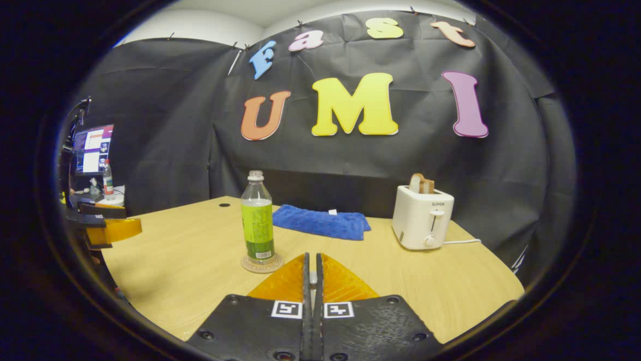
What's the straight distance from the spot at column 217, row 171 over to the spot at column 299, row 91?
A) 79.2 cm
B) 241.3 cm
C) 138.2 cm
D) 45.4 cm
A

What's the straight distance from the spot at column 286, row 226 over to the spot at column 326, row 249?
A) 40.9 cm
B) 18.7 cm
C) 89.4 cm
B

What's the straight distance from the spot at column 361, row 162 over to the spot at column 196, row 163?
A) 154.2 cm
B) 105.6 cm
C) 225.1 cm
D) 328.7 cm
B

which one is more distant the spot at column 361, row 162 or the spot at column 286, row 226
A) the spot at column 286, row 226
B) the spot at column 361, row 162
B

What's the camera depth reading for the spot at column 217, row 171?
A) 155.5 cm
B) 107.8 cm
C) 224.3 cm
B

